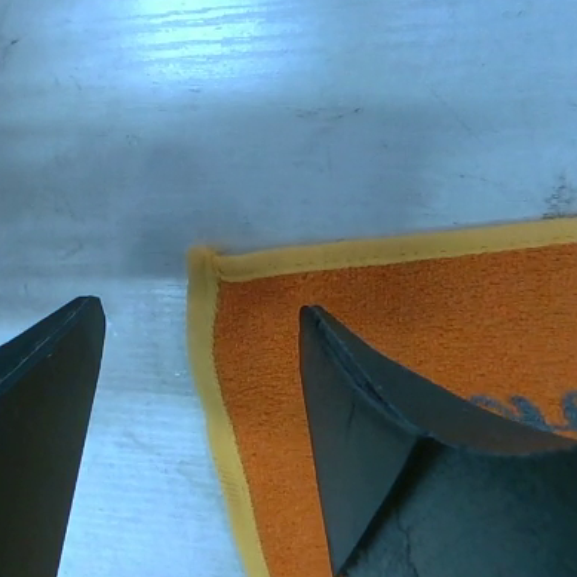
Relative to the jaws, the side-to-side position of the orange cloth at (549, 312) is 9.4 centimetres right.
In this image, the depth of the orange cloth is roughly 15.6 centimetres.
